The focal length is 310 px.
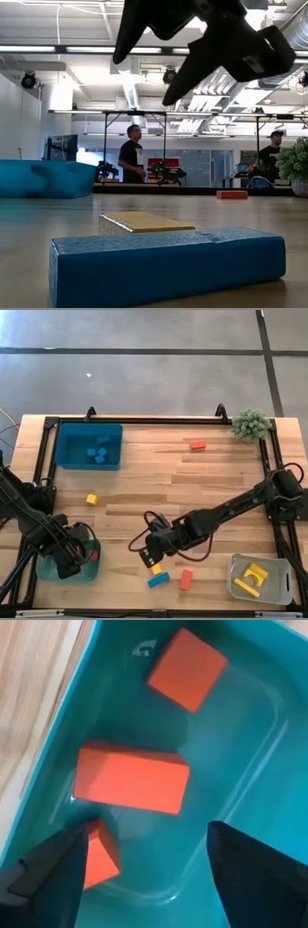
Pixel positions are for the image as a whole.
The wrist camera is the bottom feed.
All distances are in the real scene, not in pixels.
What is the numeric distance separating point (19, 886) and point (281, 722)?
186mm

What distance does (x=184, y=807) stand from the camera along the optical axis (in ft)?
0.716

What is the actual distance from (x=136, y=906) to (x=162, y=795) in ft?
0.350

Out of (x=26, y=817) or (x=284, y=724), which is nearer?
(x=26, y=817)

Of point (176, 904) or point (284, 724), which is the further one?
point (176, 904)

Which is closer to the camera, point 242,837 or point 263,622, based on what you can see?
point 242,837

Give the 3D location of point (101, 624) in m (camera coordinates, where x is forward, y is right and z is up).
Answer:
(0.118, -0.020, 0.057)

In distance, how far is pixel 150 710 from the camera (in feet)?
0.628

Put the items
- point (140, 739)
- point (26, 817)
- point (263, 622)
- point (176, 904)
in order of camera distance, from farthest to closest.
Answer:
point (176, 904) > point (140, 739) > point (26, 817) > point (263, 622)

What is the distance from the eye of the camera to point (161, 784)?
0.173m

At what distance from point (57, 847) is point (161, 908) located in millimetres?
182

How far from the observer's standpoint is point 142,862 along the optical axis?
8.99 inches

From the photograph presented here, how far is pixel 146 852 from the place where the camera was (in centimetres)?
22.6

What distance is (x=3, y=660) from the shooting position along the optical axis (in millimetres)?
175

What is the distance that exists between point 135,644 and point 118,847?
0.435ft

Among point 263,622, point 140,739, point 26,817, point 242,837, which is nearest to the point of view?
point 242,837

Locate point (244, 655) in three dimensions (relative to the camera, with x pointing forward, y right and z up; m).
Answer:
(0.182, 0.050, 0.066)

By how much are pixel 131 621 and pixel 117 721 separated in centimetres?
5.5

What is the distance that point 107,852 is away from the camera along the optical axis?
0.192 metres

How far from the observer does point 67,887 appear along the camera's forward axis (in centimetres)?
7.4

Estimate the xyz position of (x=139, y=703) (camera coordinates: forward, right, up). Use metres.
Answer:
(0.189, -0.009, 0.042)

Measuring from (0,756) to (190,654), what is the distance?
5.15 inches

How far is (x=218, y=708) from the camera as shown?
0.646 ft
